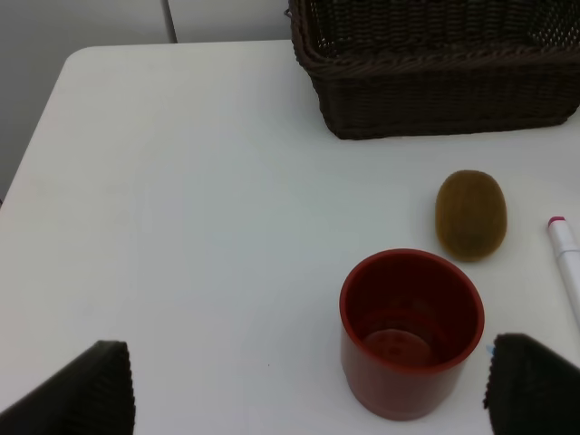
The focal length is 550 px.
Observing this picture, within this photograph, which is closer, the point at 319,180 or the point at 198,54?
the point at 319,180

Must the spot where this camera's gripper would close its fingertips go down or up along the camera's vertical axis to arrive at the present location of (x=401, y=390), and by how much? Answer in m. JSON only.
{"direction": "down", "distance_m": 0.069}

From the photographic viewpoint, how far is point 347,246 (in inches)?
18.48

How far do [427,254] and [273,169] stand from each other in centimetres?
21.9

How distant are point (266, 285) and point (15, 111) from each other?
529mm

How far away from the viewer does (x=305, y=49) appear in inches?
19.13

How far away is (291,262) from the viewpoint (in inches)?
18.13

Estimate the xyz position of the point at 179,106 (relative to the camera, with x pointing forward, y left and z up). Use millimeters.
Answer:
(598, 125, 124)

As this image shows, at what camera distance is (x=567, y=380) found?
96 mm

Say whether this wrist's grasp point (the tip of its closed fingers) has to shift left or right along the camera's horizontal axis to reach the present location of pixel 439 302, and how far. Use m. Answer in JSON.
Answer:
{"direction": "right", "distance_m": 0.093}

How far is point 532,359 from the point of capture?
104mm

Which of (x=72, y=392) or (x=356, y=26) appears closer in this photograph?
(x=72, y=392)

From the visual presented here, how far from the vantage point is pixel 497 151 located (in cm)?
53.8

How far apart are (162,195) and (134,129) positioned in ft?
0.34

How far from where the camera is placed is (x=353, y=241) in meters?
0.47

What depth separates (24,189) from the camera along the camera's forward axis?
52.1 centimetres

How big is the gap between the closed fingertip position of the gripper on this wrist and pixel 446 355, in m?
0.27

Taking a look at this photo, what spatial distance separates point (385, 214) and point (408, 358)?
145 millimetres

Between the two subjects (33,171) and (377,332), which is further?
(33,171)

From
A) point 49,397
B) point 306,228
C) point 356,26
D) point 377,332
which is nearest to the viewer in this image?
point 49,397

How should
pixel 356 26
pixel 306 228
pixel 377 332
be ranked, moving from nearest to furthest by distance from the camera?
1. pixel 377 332
2. pixel 306 228
3. pixel 356 26

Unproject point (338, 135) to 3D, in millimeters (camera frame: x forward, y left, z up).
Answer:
(549, -43, 86)

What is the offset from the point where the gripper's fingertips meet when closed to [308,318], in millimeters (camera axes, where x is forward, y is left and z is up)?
(302, -7, -45)

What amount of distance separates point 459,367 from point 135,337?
239 mm

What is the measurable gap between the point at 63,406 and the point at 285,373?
0.32m

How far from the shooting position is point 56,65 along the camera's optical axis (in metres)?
0.71

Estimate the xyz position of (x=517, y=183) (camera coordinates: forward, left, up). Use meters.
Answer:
(0.509, -0.204, 0.035)
